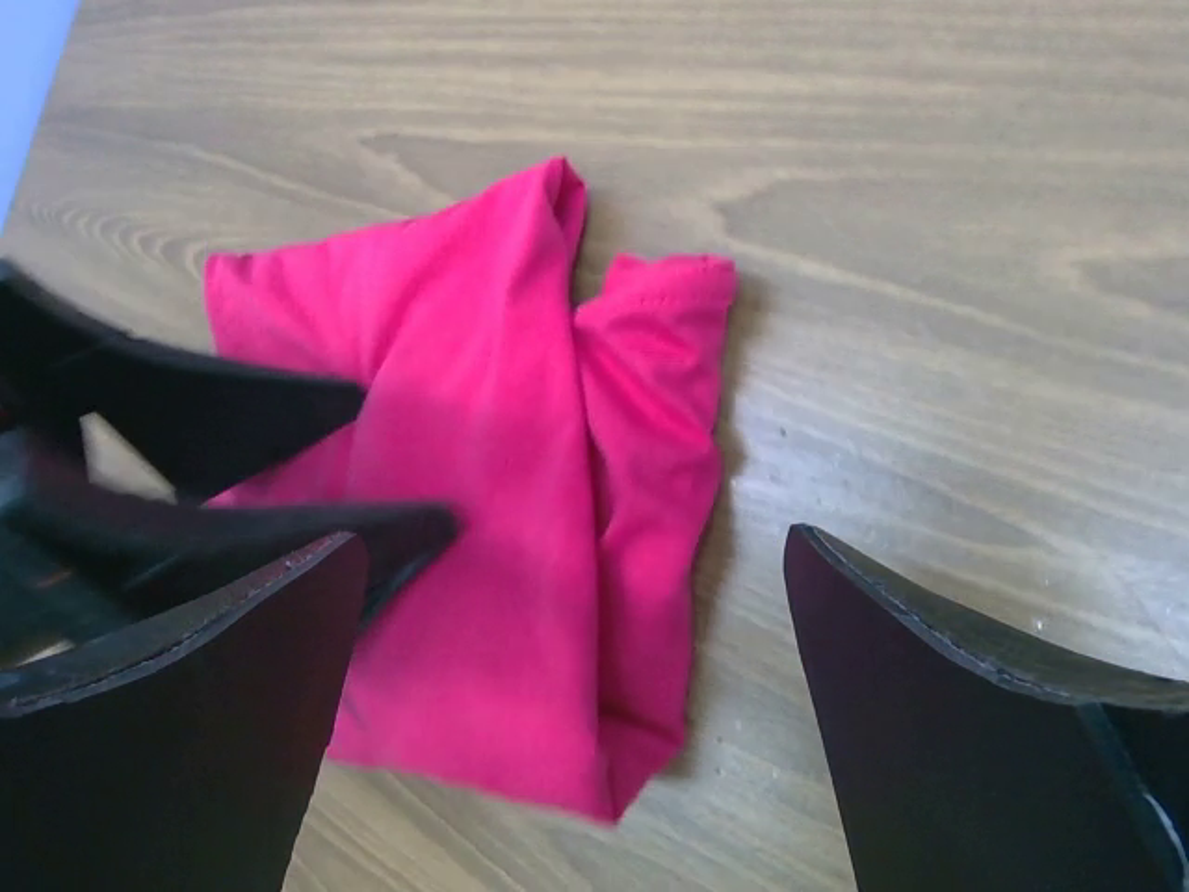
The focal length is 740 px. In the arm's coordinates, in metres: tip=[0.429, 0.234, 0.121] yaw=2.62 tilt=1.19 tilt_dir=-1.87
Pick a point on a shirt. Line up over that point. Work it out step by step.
Shirt: at (502, 558)
Where the gripper would land: (726, 577)
Gap right in the image ~ -0.058 m
Gap up in the image ~ 0.006 m
Image right, in the arm's axes = (cos(yaw), sin(yaw)) = (cos(2.62), sin(2.62)) = (-0.867, 0.498)
Image up, in the arm's axes = (-sin(yaw), cos(yaw)) = (-0.498, -0.867)
Move = gap right * image right + gap up * image up = -0.058 * (-0.867, 0.498) + 0.006 * (-0.498, -0.867) = (0.047, -0.034) m
Target = tip + move = (0.429, 0.234) + (0.047, -0.034) = (0.476, 0.200) m
Distance to move = sqrt(0.047**2 + (-0.034)**2) = 0.058 m
Lined up to begin with (within 0.02 m)? 0.058 >= 0.02, so no
